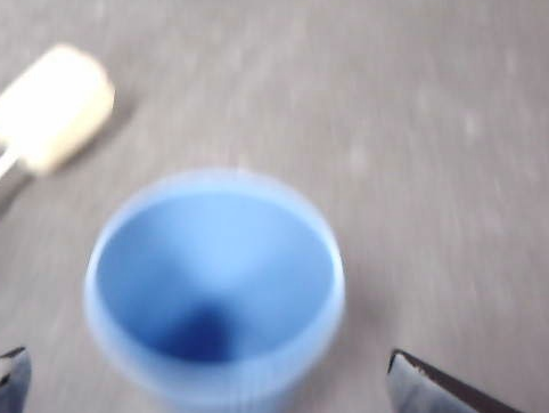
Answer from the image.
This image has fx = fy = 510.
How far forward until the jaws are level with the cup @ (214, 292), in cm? about 8.5 cm
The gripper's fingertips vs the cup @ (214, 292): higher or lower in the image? lower
